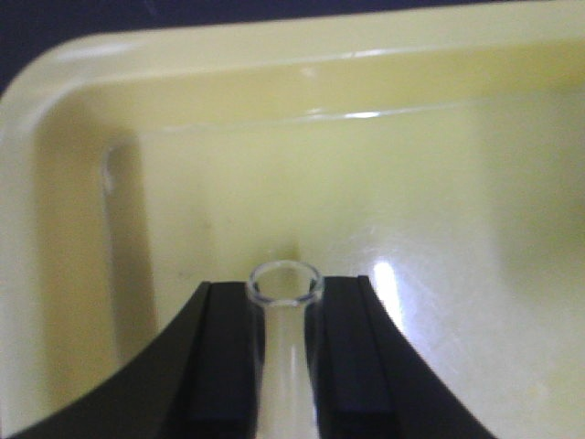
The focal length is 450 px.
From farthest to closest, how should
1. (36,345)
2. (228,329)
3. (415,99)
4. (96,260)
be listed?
(415,99) → (96,260) → (36,345) → (228,329)

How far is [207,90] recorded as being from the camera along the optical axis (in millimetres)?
158

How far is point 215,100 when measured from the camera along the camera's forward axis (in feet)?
0.538

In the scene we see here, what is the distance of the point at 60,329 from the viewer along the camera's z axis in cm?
14.2

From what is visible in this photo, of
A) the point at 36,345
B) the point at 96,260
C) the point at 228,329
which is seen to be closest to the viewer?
the point at 228,329

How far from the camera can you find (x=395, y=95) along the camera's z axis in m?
0.177

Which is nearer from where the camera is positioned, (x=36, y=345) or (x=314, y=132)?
(x=36, y=345)

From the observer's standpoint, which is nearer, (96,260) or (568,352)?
(96,260)

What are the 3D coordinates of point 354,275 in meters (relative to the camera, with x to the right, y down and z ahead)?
(0.028, 0.030, 0.181)

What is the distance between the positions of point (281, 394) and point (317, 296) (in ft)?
0.223

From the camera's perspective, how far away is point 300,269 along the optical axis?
0.127m

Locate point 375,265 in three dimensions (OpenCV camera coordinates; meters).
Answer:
(0.037, 0.026, 0.181)

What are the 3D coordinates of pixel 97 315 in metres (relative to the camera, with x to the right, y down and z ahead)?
(-0.064, 0.040, 0.157)

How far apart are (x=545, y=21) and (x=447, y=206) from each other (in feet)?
0.243

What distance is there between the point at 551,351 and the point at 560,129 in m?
0.091

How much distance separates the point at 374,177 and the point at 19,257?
128 mm

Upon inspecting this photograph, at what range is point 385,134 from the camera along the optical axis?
0.605ft

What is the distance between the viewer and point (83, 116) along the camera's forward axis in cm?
15.2

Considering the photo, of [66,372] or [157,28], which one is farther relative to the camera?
[157,28]

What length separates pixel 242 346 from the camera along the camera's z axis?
0.086 m

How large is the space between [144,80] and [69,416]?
4.39 inches

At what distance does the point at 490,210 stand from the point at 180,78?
132 millimetres

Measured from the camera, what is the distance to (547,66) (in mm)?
172
